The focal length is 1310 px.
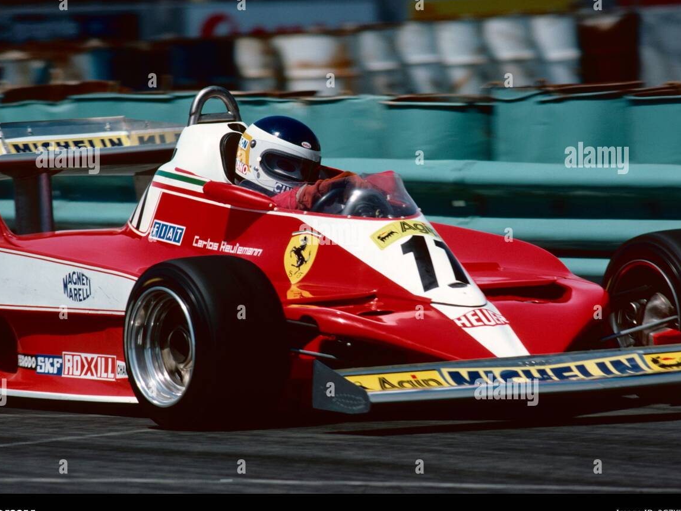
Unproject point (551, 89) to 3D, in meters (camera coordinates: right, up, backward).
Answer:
(1.26, 0.99, -7.87)

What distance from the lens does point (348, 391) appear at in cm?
488

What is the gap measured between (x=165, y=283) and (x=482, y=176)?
310cm

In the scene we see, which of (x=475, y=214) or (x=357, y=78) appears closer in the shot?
(x=475, y=214)

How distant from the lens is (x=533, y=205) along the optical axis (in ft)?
25.8

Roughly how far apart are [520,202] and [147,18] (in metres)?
11.4

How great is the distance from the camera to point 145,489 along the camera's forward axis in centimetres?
415

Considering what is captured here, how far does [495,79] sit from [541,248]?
26.4 ft

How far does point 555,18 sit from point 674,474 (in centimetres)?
1064

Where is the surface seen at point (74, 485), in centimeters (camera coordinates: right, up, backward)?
(-85, -74, -421)

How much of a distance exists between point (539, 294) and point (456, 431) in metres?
1.21

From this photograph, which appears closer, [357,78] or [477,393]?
[477,393]

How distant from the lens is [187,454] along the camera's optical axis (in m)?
4.79

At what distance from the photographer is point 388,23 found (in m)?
15.7

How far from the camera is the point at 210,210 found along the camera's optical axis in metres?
6.28

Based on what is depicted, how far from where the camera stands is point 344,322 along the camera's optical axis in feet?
17.2

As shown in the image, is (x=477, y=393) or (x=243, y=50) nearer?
(x=477, y=393)

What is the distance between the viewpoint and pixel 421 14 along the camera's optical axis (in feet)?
57.6

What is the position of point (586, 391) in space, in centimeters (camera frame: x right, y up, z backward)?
(92, -51, -490)

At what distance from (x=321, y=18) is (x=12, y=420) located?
12.6 metres

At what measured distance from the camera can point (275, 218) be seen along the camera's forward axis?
596cm
